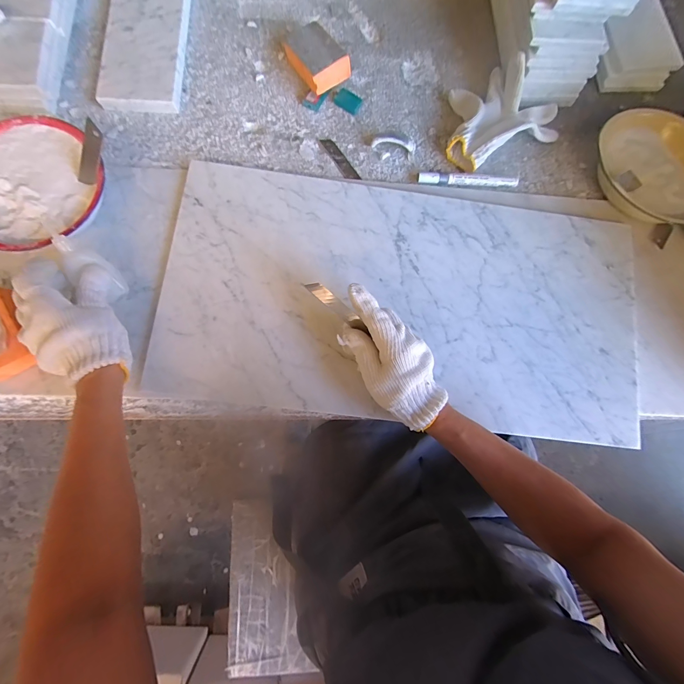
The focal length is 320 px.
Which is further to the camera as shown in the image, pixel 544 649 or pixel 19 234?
pixel 19 234

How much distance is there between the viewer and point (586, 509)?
29.3 cm

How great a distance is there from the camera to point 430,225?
438 millimetres

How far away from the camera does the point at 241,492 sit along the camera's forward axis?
1.129m

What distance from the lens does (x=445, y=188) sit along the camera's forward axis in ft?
1.539

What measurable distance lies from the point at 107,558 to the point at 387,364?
28.6 cm

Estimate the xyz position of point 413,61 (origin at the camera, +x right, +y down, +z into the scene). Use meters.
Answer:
(0.117, -0.460, 0.529)

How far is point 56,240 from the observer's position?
0.351 meters

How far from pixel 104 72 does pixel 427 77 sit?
0.483 meters

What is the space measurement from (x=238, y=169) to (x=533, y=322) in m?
0.444

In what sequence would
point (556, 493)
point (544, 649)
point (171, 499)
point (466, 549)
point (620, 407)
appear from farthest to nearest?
1. point (171, 499)
2. point (620, 407)
3. point (466, 549)
4. point (556, 493)
5. point (544, 649)

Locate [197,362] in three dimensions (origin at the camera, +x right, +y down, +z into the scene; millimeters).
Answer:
(-172, 25, 384)

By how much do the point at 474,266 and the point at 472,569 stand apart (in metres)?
0.350

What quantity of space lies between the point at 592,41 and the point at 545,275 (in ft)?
1.189

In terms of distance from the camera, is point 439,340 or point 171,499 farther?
point 171,499

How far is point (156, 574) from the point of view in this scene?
1051 millimetres

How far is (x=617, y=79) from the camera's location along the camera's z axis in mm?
547

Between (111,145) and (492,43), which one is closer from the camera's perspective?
(111,145)

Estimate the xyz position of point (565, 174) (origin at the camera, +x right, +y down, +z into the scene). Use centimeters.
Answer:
(34.5, -25.9, 49.9)

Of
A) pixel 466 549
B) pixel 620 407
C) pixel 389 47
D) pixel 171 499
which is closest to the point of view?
pixel 466 549

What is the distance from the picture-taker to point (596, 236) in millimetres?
442

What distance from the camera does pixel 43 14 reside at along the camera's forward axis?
1.479ft

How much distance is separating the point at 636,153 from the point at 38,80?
0.867 m
